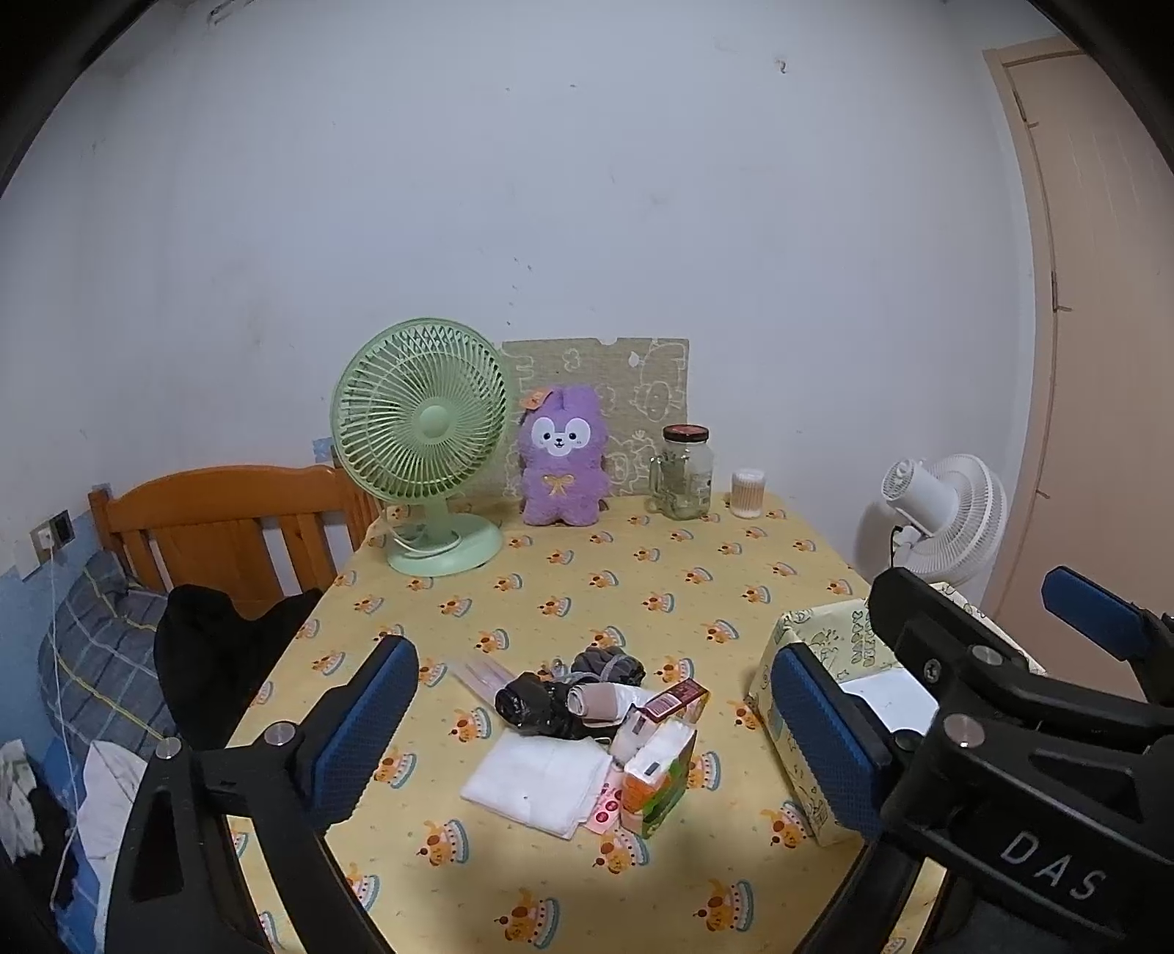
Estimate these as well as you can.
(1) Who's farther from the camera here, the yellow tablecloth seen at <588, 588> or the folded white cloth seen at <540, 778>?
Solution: The yellow tablecloth is further.
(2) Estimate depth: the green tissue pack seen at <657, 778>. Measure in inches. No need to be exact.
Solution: Looks like 9 inches.
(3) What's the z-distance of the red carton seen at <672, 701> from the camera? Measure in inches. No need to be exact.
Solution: Looks like 11 inches.
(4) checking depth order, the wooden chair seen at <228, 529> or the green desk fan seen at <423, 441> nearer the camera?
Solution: That's the green desk fan.
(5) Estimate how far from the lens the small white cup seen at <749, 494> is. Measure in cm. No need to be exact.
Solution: That's 70 centimetres.
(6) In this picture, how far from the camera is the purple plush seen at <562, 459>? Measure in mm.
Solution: The camera is 674 millimetres from the purple plush seen at <562, 459>.
